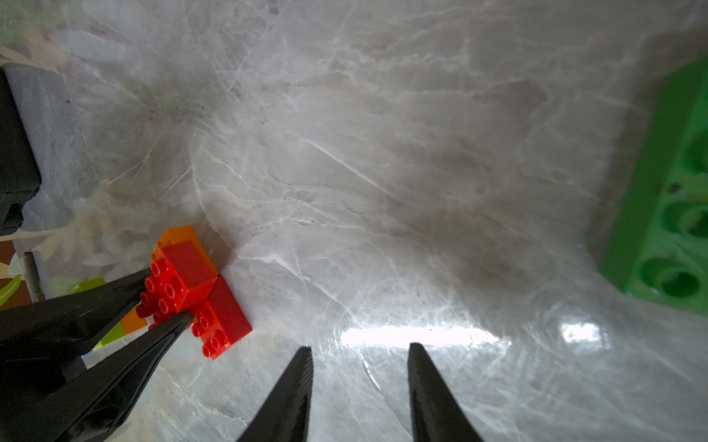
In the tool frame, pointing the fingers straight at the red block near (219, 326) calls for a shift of 10 centimeters left and 6 centimeters down.
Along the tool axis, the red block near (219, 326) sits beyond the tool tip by 6 centimeters.
